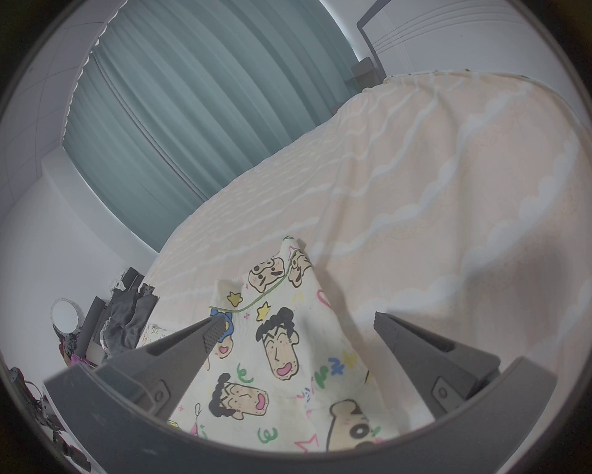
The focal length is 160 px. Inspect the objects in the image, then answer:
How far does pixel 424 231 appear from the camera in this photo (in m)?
0.114

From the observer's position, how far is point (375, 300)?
0.369ft

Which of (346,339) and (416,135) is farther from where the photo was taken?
(416,135)

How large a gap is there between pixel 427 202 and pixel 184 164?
68.04 inches

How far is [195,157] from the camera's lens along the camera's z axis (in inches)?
47.26

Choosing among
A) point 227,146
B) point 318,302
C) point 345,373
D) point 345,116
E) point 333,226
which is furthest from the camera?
point 227,146

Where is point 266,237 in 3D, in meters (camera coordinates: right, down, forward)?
(-0.051, 0.000, 0.276)

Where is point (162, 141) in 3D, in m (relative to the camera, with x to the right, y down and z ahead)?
(-1.203, -0.861, 1.047)

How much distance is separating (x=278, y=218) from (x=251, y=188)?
347 millimetres

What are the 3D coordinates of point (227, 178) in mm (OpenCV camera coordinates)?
(-634, -539, 1358)

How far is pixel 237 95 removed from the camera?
0.886m

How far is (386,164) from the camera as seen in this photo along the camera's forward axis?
18.1cm

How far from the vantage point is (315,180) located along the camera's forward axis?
1.015 ft

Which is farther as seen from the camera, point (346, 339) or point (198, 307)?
point (198, 307)

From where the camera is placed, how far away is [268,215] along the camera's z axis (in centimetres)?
33.5

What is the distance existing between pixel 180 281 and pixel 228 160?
46.84 inches

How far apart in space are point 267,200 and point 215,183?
1.280 meters

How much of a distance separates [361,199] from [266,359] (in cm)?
19.8

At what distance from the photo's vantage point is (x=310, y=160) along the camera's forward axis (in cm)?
42.1

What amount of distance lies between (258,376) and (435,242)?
0.180 metres

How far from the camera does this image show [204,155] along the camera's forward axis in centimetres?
119.9

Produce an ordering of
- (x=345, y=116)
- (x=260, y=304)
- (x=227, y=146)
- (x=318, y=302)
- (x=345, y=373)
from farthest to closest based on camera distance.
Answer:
(x=227, y=146)
(x=345, y=116)
(x=260, y=304)
(x=318, y=302)
(x=345, y=373)

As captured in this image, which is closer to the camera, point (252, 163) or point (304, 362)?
point (304, 362)
